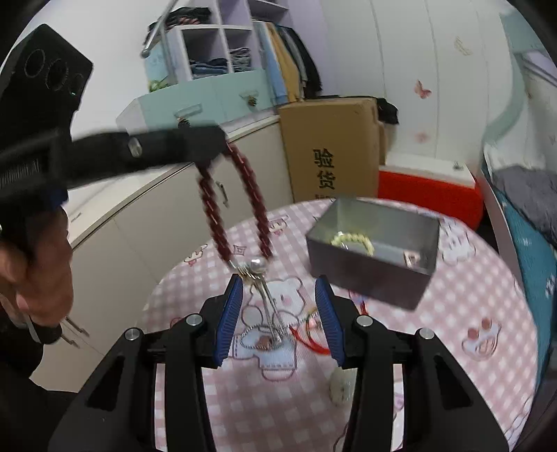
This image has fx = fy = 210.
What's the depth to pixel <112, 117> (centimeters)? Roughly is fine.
Pixel <112, 117> sits about 72 cm away.

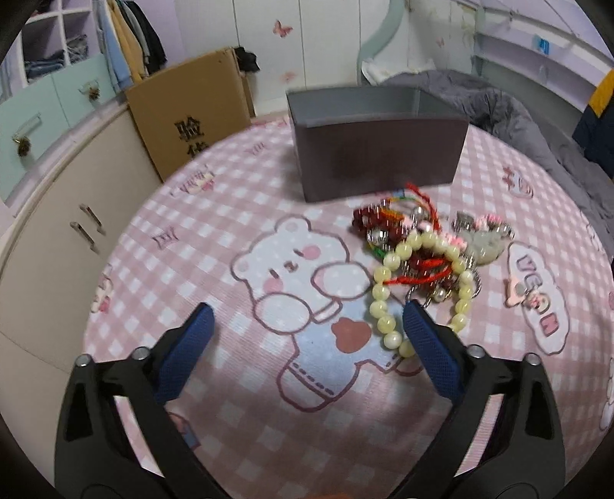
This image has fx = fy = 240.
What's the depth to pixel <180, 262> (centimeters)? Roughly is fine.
Pixel <180, 262> sits about 16 cm away.

